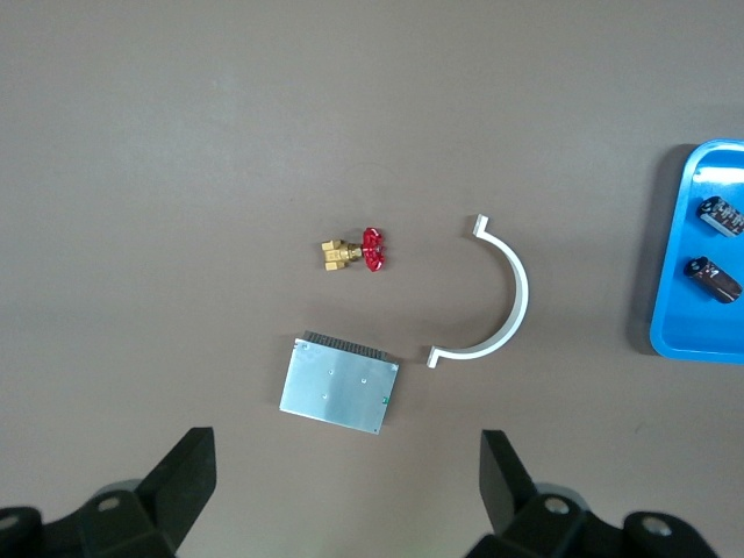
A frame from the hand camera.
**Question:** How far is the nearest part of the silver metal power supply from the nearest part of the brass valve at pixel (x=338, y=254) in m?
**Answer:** 0.081

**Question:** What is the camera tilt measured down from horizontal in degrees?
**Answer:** 80

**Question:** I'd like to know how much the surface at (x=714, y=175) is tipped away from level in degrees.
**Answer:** 1

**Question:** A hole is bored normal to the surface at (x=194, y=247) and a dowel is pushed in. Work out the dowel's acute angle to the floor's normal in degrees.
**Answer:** 0

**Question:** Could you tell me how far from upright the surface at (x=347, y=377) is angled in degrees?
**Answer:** 90

